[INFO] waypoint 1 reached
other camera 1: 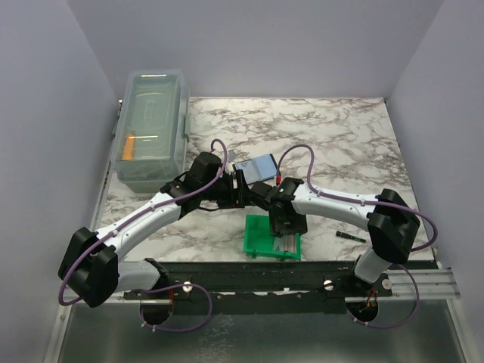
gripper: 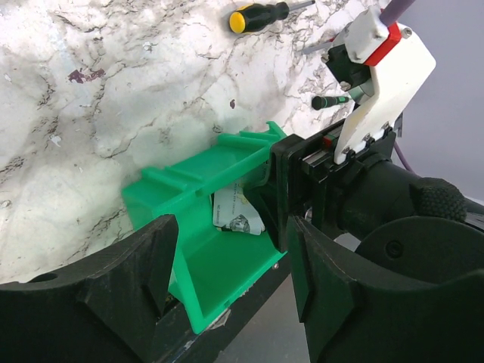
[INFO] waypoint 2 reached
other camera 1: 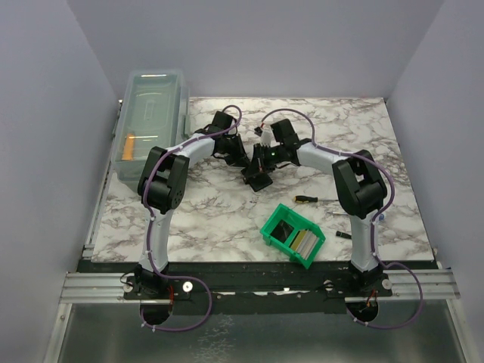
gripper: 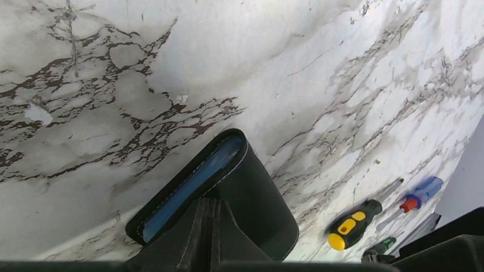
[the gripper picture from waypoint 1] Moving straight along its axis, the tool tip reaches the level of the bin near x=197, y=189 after 51 mm.
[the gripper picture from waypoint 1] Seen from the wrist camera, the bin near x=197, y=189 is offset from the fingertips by 27 mm left.
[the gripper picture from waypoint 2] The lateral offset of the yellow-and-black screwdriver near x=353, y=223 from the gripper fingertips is 132 mm right.
